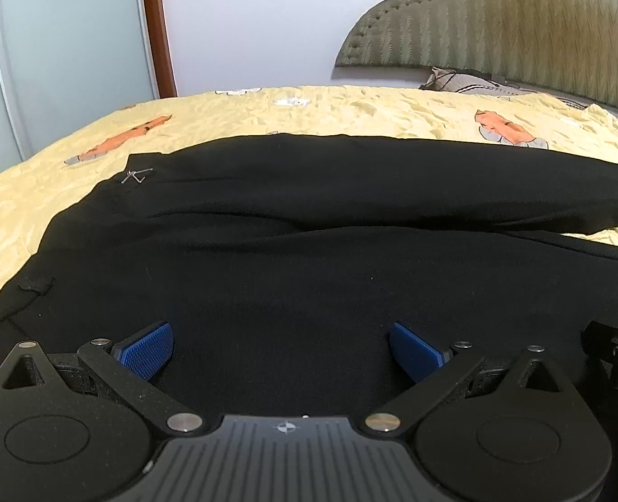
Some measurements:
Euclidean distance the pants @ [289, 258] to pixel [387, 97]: 0.506 m
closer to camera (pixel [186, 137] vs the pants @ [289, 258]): the pants @ [289, 258]
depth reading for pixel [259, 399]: 0.129 m
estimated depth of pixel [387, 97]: 0.580 m
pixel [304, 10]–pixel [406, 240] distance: 1.341 m
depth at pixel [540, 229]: 0.214 m
